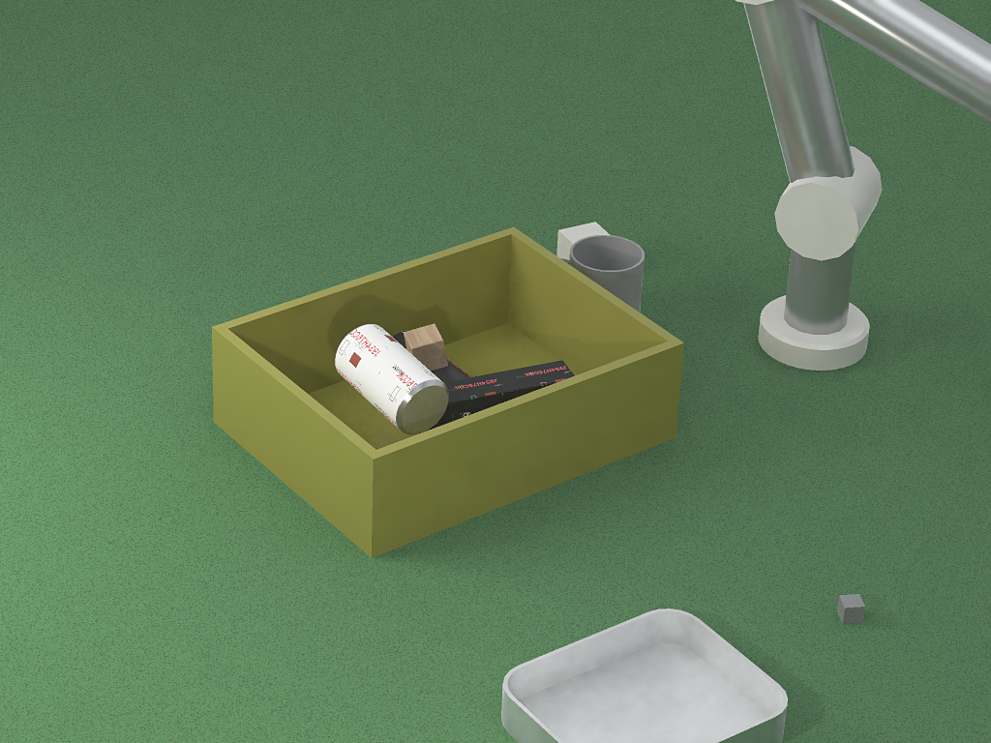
Q: depth check: the tray near (645,689) vs pixel (496,192), which is farther
A: pixel (496,192)
Q: Who's farther from the camera here, pixel (757,112) or the cube near (427,346)?
A: pixel (757,112)
Q: Please tell me the depth of pixel (771,375) as seen from the camera. Give it in feet.
A: 10.1 ft
Q: Find the depth of the can near (391,379). Give it in feet.
A: 9.2 ft
Q: Can you tell how much farther the camera is from pixel (520,128) than from pixel (590,449) in feet?
A: 2.3 ft
Q: How far is the block near (851,609) from where the picture was taken in feet?
A: 8.8 ft
